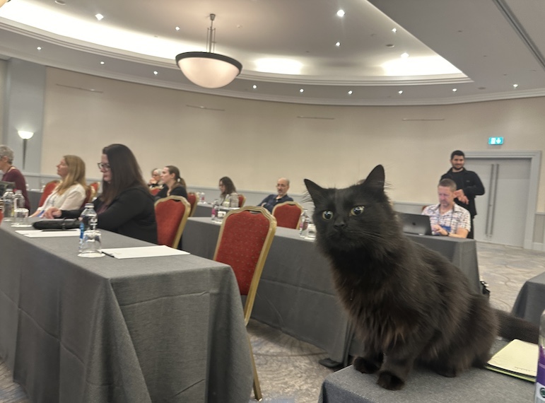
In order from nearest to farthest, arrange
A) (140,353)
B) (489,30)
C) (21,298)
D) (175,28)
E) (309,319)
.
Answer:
(140,353)
(21,298)
(309,319)
(489,30)
(175,28)

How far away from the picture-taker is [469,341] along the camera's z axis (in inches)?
30.1

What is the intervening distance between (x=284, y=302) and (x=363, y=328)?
208 cm

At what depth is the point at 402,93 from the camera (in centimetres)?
934

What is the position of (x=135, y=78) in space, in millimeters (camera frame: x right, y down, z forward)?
(-3217, -2894, 9484)

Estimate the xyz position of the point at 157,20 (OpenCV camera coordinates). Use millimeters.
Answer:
(-2079, -3292, 7340)

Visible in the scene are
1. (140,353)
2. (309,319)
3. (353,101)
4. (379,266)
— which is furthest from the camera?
(353,101)

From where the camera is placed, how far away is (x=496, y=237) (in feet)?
30.0

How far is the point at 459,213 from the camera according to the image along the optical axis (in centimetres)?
374

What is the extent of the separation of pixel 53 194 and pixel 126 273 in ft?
8.70

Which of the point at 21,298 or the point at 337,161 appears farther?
the point at 337,161

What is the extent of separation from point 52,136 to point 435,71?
835 centimetres

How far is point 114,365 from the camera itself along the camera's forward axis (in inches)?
47.9

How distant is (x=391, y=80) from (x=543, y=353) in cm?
876

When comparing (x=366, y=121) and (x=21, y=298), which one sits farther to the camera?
(x=366, y=121)

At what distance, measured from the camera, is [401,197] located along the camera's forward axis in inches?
403

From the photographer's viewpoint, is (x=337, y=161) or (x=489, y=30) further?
(x=337, y=161)

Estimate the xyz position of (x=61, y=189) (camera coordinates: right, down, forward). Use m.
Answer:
(-1.79, -0.10, 3.43)

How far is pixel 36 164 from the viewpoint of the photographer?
848cm

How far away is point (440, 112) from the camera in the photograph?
9758 mm

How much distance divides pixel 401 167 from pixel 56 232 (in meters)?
9.30

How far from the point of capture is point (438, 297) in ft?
2.45

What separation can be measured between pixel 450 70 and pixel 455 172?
4609mm
